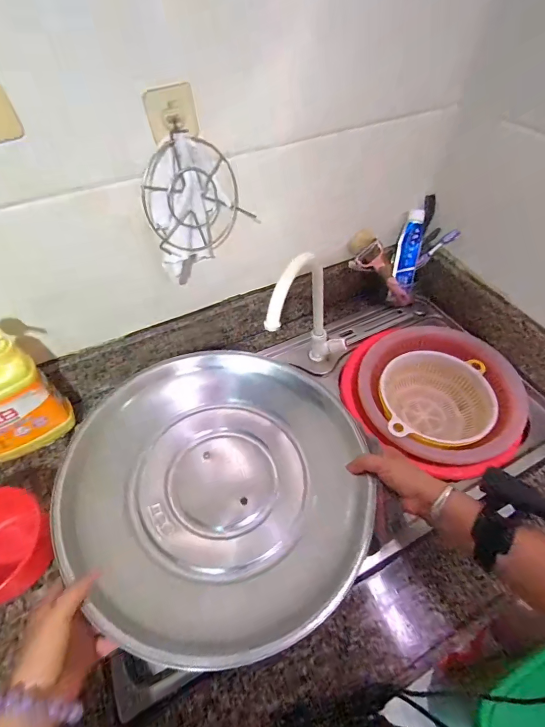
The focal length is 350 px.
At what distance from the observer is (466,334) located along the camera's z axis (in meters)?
0.757

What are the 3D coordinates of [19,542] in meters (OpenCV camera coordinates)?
(-0.370, 0.262, 0.515)

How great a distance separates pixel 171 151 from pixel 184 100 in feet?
0.195

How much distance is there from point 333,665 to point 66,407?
558mm

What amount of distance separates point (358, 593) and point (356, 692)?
0.328 feet

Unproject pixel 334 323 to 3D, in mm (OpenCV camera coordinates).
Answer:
(137, -89, 780)

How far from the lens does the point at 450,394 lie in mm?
718

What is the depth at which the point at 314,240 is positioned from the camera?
668 mm

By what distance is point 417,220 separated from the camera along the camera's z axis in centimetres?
73.3

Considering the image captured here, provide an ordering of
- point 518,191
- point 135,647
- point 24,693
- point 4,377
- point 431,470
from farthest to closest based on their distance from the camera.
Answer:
point 431,470
point 4,377
point 518,191
point 135,647
point 24,693

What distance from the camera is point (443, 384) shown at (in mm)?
725

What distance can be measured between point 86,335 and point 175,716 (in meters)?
0.553

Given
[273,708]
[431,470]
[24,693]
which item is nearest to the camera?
[24,693]

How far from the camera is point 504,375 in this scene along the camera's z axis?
68.5 centimetres

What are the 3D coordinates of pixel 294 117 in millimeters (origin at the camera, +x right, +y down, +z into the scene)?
(35, -394, 564)

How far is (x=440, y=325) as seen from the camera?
2.646ft

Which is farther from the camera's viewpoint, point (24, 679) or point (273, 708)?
point (273, 708)

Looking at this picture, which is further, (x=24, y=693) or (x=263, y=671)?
(x=263, y=671)

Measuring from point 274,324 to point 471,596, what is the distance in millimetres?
452

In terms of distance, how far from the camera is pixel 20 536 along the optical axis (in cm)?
52.2

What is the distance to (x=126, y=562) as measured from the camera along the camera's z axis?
1.429 ft

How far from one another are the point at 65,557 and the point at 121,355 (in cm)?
35.5

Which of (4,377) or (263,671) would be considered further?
(4,377)
